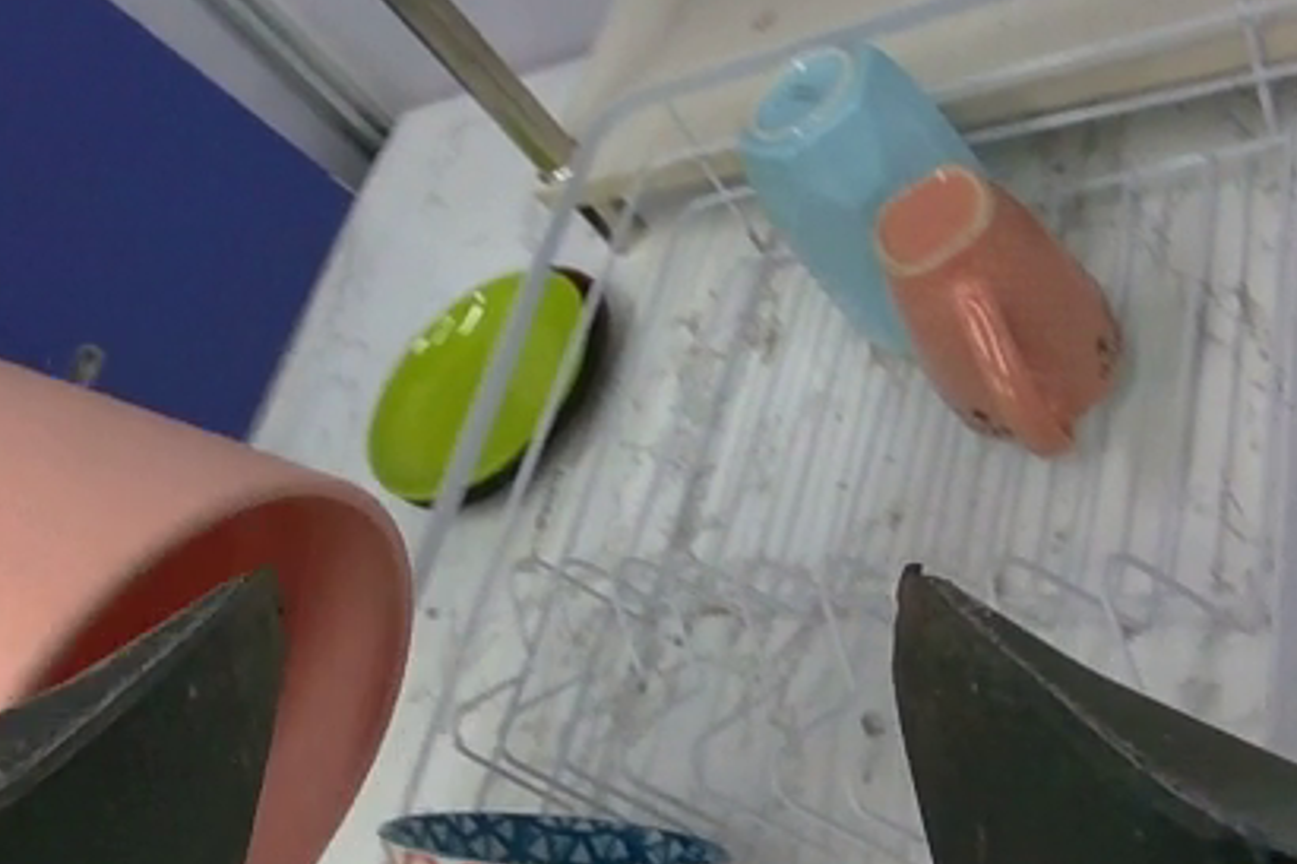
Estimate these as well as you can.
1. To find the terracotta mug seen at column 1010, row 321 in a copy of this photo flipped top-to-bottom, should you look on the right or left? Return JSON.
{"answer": "right"}
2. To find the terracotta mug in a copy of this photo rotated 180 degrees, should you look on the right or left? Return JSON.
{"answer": "left"}
